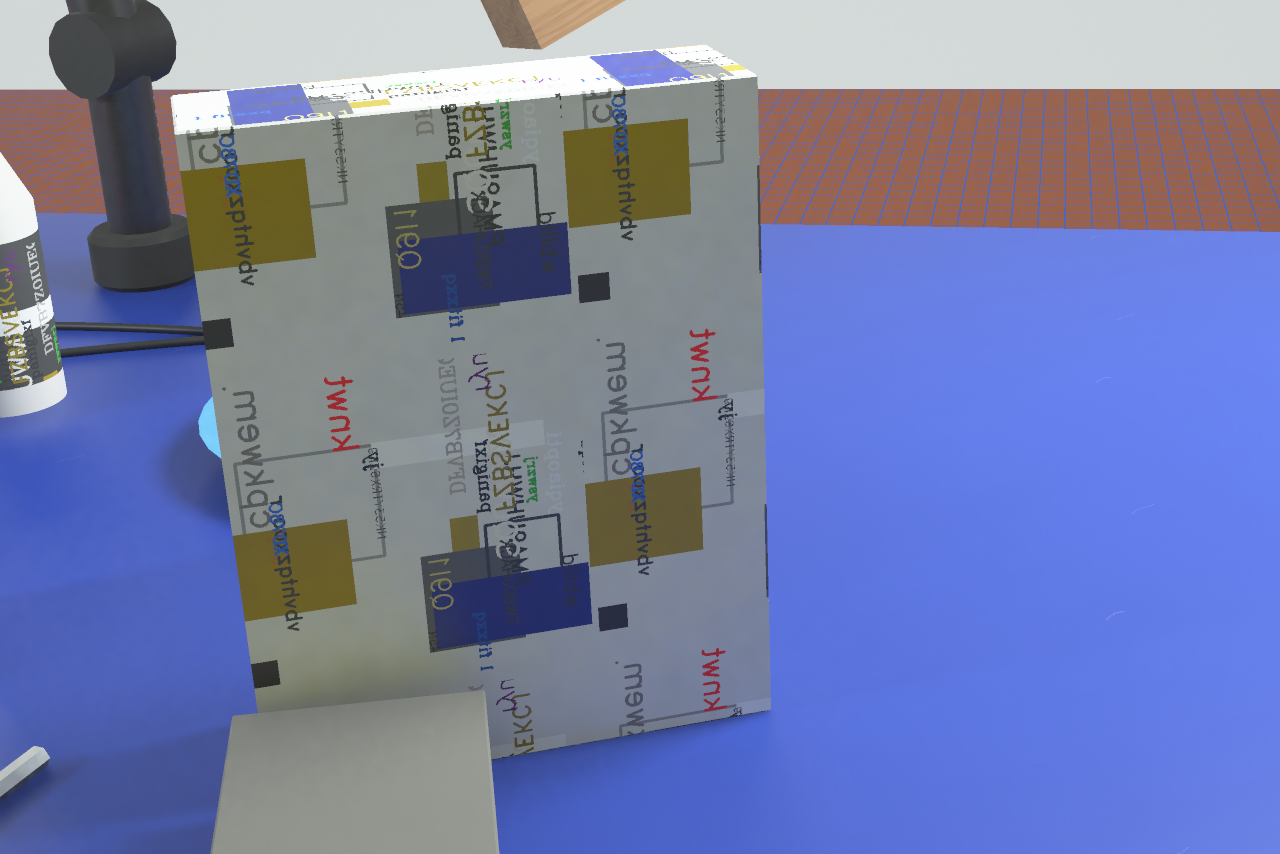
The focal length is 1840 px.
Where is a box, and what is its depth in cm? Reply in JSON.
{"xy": [493, 387], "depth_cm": 59.1}
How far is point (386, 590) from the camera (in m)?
0.607
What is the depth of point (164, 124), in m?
5.057
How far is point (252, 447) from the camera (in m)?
0.578
